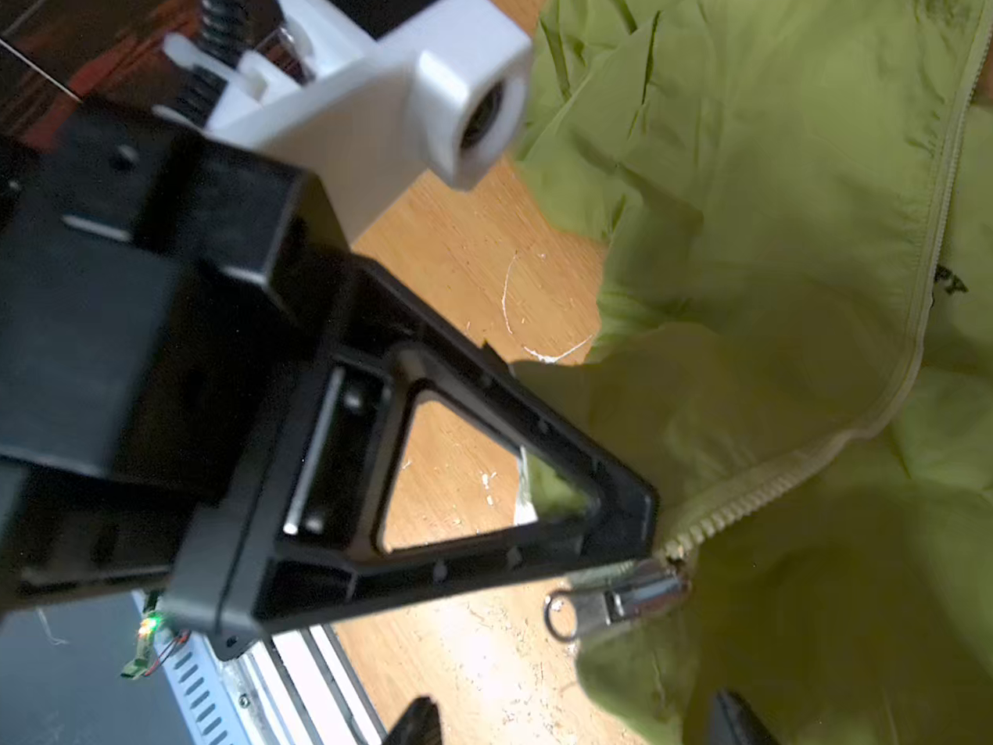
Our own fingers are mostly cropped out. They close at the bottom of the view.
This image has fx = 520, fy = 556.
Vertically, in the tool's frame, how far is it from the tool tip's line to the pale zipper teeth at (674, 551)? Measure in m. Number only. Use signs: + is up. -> 0.010
